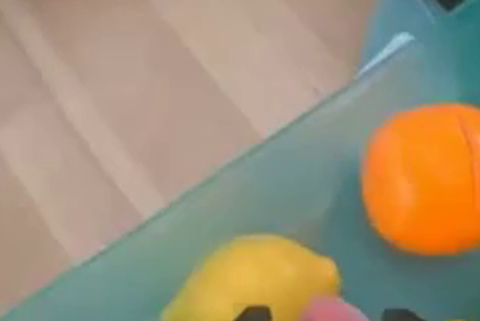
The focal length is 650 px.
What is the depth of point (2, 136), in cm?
28.0
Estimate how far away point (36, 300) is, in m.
0.190
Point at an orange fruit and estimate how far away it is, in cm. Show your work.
Location: (445, 156)
Edges: (442, 104), (442, 254)
Apparent span = 254 - 104 = 150 px
Physical span ≈ 5.0 cm
Depth = focal length · physical span / apparent span = 650 · 5.0 / 150 = 21.7 cm
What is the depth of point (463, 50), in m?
0.227
